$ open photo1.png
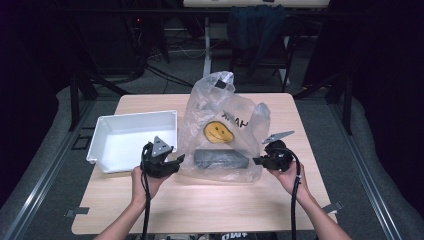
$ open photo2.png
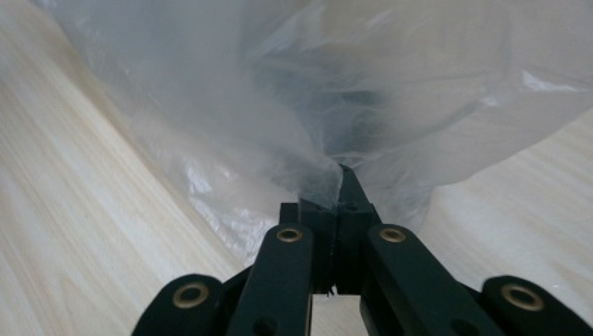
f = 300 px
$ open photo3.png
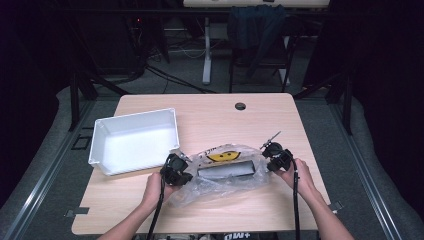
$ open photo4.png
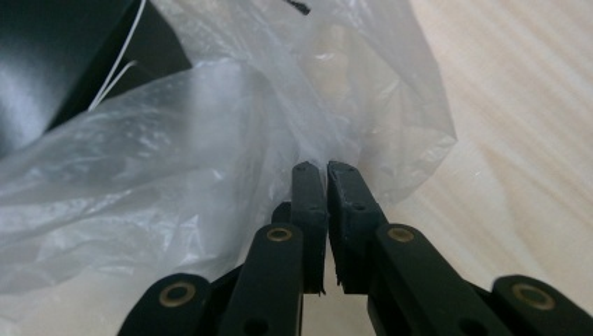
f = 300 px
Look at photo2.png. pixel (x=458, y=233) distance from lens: 165 mm
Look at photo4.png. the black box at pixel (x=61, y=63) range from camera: 91 mm
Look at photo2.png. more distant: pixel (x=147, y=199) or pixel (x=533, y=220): Pixel (x=147, y=199)
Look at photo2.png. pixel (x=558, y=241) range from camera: 158 mm
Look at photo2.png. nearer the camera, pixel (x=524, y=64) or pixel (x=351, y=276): Pixel (x=351, y=276)
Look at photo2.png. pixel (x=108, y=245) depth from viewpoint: 187 mm
